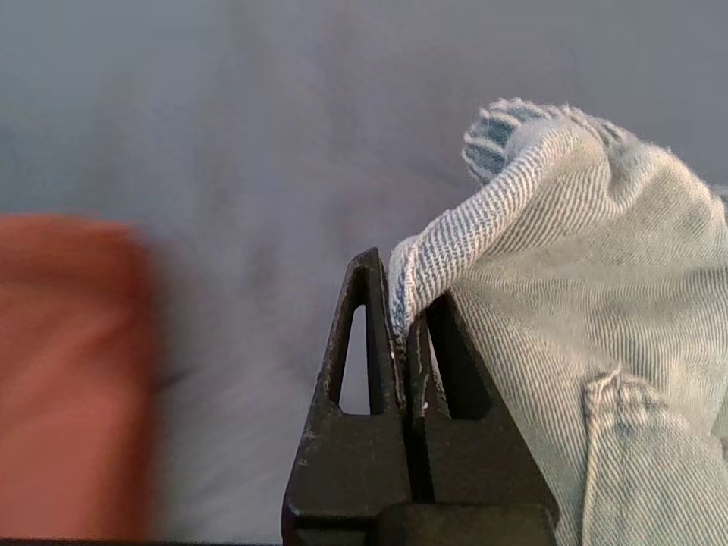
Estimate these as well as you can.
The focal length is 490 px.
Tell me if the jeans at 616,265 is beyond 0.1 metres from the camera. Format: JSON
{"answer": true}

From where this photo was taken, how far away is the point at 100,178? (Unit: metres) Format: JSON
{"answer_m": 0.265}

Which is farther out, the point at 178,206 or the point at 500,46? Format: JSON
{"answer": "point at 500,46"}

